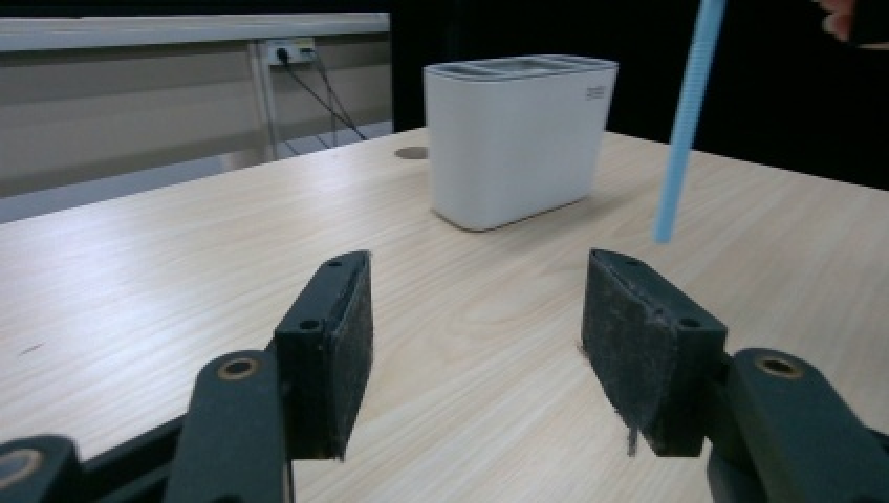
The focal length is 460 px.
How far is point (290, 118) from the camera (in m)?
1.649
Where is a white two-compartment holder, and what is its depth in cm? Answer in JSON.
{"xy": [518, 135], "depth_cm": 32.1}
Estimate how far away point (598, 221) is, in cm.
37.3
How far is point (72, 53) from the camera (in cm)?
116.4
